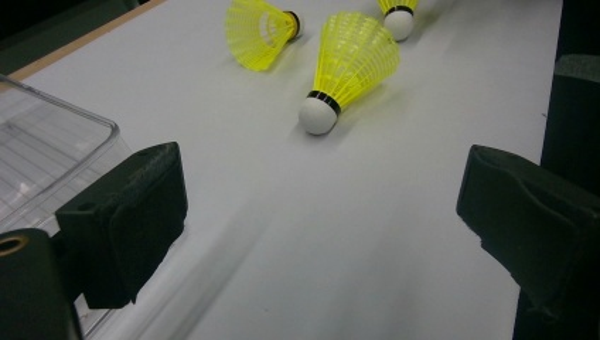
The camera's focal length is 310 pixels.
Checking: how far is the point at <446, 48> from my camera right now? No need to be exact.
280 mm
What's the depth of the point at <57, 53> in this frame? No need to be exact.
426 mm
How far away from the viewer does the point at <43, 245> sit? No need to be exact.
58 mm
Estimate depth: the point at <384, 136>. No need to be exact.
215 mm
